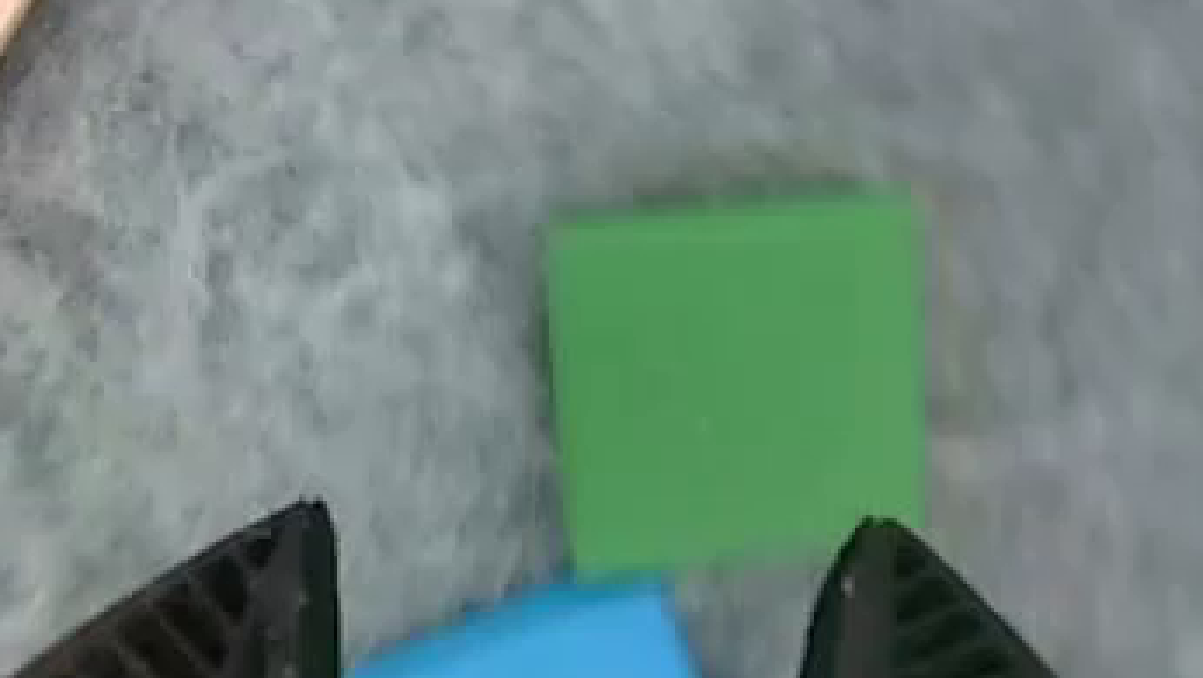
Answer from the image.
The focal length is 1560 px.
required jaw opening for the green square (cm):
3.7
